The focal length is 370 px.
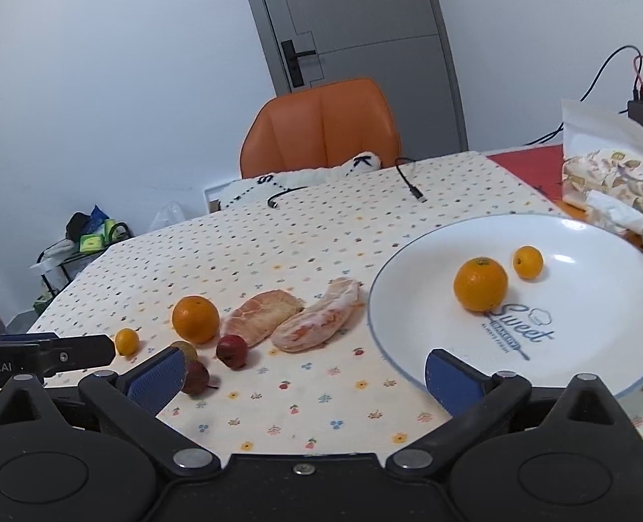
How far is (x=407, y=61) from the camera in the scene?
159.3 cm

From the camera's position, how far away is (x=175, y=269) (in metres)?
0.467

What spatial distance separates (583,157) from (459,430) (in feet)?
1.280

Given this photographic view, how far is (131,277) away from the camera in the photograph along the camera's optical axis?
1.604 feet

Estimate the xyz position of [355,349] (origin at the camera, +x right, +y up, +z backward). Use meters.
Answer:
(0.024, -0.062, -0.258)

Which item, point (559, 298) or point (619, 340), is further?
point (559, 298)

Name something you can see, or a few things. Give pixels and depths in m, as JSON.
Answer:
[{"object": "white plate", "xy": [595, 302], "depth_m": 0.213}, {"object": "small orange fruit", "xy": [528, 263], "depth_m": 0.251}]

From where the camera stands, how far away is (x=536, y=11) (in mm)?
800

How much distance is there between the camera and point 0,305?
209.7 cm

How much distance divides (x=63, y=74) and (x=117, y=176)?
0.689 meters

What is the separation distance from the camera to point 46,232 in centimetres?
187.8

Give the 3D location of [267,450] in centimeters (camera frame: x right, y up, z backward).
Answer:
(-3.1, -11.0, -19.7)

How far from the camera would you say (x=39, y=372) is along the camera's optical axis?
0.148 meters

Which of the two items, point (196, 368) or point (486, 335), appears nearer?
point (486, 335)

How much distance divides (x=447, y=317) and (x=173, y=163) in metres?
1.821

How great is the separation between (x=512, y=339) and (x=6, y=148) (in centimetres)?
258.3

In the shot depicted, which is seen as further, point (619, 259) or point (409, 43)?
point (409, 43)

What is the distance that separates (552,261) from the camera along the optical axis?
0.256 meters
